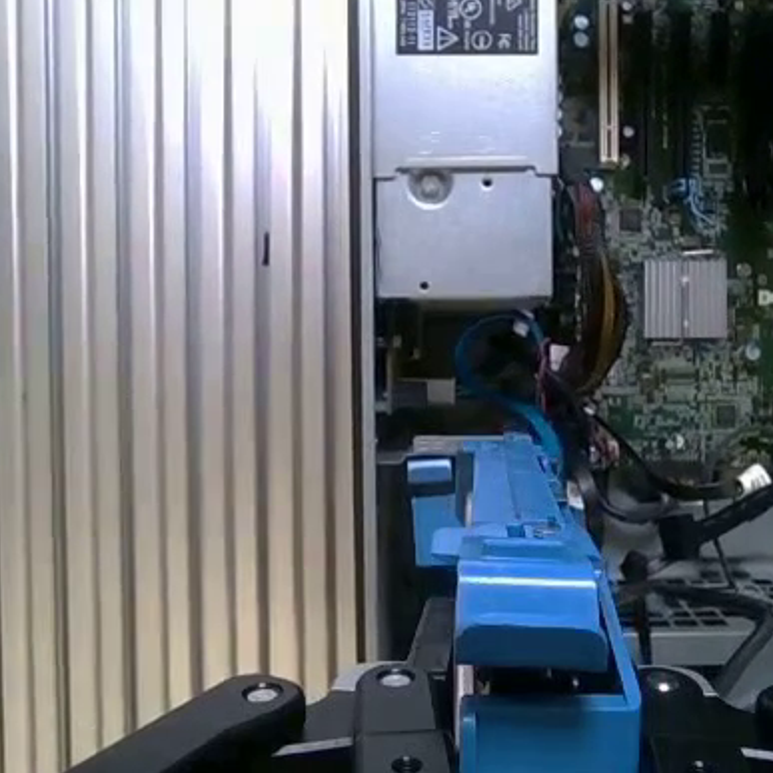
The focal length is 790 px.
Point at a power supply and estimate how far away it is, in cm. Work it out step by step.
Pixel: (456, 196)
Edges: (370, 101), (556, 101)
Size in pixels = 556 - 370 = 186 px
Actual size ≈ 6.5 cm
Distance from the camera = focal length × actual size / size in pixels = 790 × 6.5 / 186 = 27.6 cm
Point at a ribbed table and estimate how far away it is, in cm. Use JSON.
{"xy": [106, 296], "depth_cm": 44.4}
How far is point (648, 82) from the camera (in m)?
0.413
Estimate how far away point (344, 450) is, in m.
0.445
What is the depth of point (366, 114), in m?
0.273
